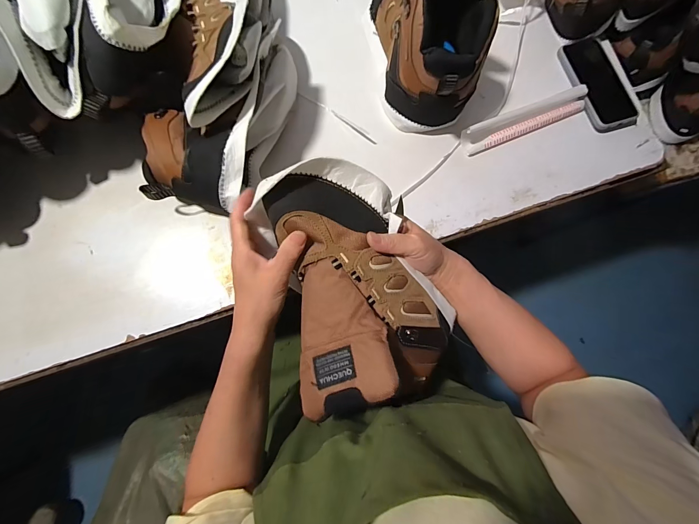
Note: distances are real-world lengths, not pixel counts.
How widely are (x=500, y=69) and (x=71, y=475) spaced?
5.299 feet

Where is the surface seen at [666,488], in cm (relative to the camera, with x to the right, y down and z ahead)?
(21.3, 15.2, 21.1)

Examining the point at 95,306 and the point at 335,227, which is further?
the point at 95,306

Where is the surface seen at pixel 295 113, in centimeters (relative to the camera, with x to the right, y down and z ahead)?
(-8.0, -22.2, 46.9)

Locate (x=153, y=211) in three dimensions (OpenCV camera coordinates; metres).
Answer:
(-0.265, -0.068, 0.426)

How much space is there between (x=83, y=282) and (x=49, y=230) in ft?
0.268

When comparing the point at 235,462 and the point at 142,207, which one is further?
the point at 142,207

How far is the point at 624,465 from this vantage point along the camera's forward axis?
0.229 m

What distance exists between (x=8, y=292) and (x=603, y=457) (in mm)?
668

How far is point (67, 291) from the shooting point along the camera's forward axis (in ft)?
1.369

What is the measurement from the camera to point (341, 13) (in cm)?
50.5

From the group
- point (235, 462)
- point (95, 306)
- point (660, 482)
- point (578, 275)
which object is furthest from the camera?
point (578, 275)

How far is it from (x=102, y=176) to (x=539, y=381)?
0.612 m

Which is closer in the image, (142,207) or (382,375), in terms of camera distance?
(382,375)

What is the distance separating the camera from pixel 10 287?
404mm

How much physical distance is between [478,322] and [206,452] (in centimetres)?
32.9

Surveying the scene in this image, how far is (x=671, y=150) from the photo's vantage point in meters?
0.613

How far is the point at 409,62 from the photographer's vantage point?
15.32 inches

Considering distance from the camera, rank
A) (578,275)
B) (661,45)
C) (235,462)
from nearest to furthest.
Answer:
1. (235,462)
2. (661,45)
3. (578,275)

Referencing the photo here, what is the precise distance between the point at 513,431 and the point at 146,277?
463 millimetres

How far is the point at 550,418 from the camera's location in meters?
0.310

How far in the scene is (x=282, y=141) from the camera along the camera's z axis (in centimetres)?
45.2

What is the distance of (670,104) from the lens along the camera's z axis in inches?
22.88
